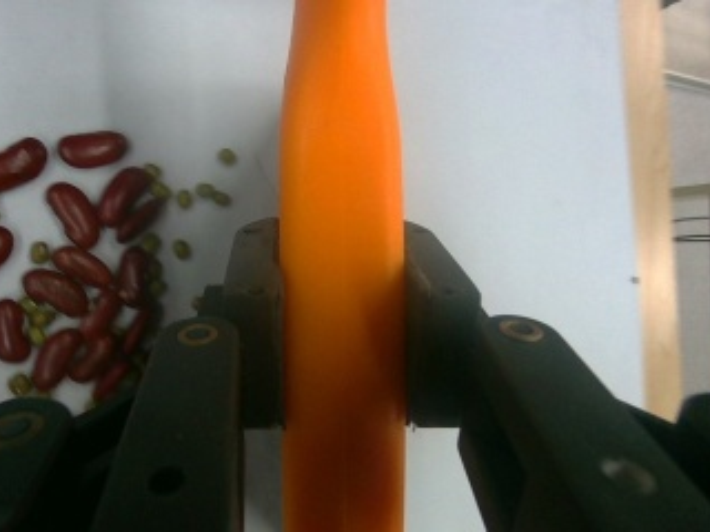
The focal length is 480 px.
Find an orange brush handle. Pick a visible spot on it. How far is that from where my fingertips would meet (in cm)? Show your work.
Where the fingertips would meet: pixel (332, 293), depth ≈ 11.2 cm
Orange brush handle: pixel (338, 149), depth ≈ 6.8 cm
Ahead = object depth - fingertip depth = 6.8 - 11.2 = -4.4 cm
Right of the fingertips ≈ -0.3 cm
Down from the fingertips ≈ -2.3 cm
Straight-line distance = sqrt(ahead^2 + right^2 + down^2) = sqrt((-4.4)^2 + (-0.3)^2 + (-2.3)^2) = 5.0 cm
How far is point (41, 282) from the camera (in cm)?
11.4
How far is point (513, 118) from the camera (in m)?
0.208
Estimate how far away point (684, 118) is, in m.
1.830
